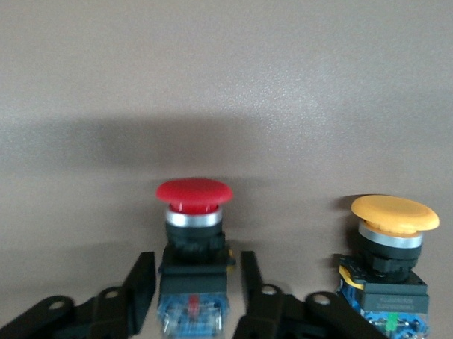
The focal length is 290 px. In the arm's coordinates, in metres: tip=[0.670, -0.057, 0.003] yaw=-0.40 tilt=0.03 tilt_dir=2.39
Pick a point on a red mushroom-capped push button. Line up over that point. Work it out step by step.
Red mushroom-capped push button: pixel (194, 238)
Spot straight below the gripper: (197, 266)
Error right in the image ≈ 0.002 m
Error up in the image ≈ 0.026 m
Image right, in the arm's axes = (cos(yaw), sin(yaw)) = (cos(-0.40), sin(-0.40)) = (0.921, -0.389)
Image up, in the arm's axes = (-sin(yaw), cos(yaw)) = (0.389, 0.921)
Move = error right * image right + error up * image up = 0.002 * (0.921, -0.389) + 0.026 * (0.389, 0.921) = (0.012, 0.023) m
New position = tip + move = (0.670, -0.057) + (0.012, 0.023) = (0.682, -0.034) m
Length of the move = sqrt(0.012^2 + 0.023^2) = 0.026 m
Already lined up (within 0.02 m)? 0.026 >= 0.02, so no
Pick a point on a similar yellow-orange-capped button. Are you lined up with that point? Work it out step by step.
Similar yellow-orange-capped button: pixel (392, 253)
Spot straight below the gripper: (197, 266)
Error right in the image ≈ 0.096 m
Error up in the image ≈ 0.016 m
Image right, in the arm's axes = (cos(yaw), sin(yaw)) = (cos(-0.40), sin(-0.40)) = (0.921, -0.389)
Image up, in the arm's axes = (-sin(yaw), cos(yaw)) = (0.389, 0.921)
Move = error right * image right + error up * image up = 0.096 * (0.921, -0.389) + 0.016 * (0.389, 0.921) = (0.095, -0.023) m
New position = tip + move = (0.670, -0.057) + (0.095, -0.023) = (0.765, -0.080) m
Length of the move = sqrt(0.095^2 + (-0.023)^2) = 0.098 m
Lined up (within 0.02 m)? 0.098 >= 0.02, so no
